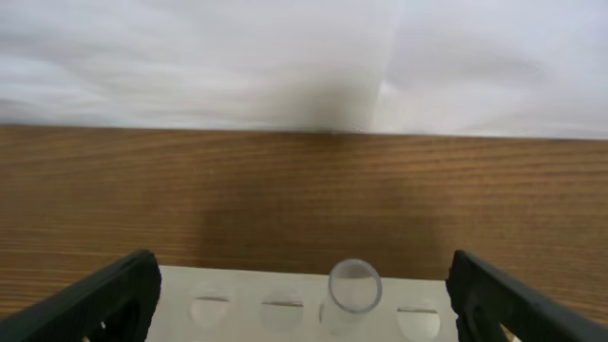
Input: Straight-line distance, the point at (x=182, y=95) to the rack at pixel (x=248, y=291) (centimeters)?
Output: approx. 17.0 cm
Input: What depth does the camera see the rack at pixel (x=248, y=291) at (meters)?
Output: approx. 0.216 m
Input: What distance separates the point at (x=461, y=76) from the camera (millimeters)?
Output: approx. 224 mm
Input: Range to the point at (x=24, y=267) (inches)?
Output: approx. 9.5 in
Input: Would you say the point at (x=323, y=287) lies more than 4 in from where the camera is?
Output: yes
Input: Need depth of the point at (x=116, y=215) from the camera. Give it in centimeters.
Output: approx. 26.0 cm
